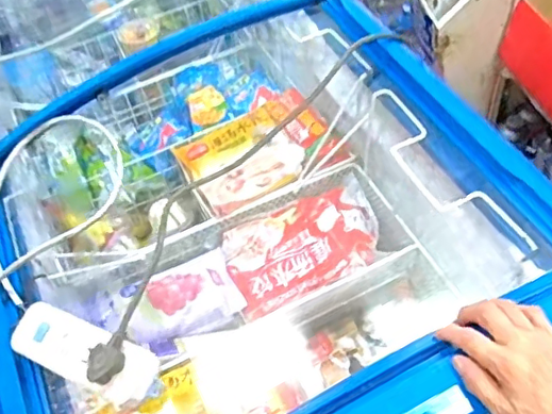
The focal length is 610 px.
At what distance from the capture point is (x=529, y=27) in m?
1.262

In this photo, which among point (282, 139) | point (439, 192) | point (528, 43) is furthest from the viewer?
point (528, 43)

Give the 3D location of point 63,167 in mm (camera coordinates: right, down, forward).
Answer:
(-360, -67, 1035)

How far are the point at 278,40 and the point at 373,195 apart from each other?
1.217ft

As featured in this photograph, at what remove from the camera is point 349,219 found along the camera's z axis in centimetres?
86.4

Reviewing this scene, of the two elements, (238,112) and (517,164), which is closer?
(517,164)

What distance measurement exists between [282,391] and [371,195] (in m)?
0.323

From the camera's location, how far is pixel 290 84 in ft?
3.477

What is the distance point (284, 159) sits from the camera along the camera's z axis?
92.4 centimetres

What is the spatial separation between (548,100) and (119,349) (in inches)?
41.88

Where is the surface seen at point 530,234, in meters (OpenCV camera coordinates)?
(0.265, 0.029, 0.639)

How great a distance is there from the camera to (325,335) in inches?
33.74

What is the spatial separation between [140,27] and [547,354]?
960 millimetres

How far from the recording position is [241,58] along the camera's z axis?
47.04 inches

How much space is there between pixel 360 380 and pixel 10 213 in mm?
523

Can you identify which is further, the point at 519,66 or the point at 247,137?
the point at 519,66

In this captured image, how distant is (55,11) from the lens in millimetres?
1438

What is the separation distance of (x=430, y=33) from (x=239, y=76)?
0.487 meters

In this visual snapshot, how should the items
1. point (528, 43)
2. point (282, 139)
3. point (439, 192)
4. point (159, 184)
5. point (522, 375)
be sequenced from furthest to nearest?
point (528, 43), point (159, 184), point (282, 139), point (439, 192), point (522, 375)

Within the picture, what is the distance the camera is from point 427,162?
2.467 feet

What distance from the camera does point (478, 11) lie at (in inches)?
52.56

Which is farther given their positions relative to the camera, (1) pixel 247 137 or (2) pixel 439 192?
(1) pixel 247 137

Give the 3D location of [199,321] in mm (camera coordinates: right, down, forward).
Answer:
(-100, 150, 801)
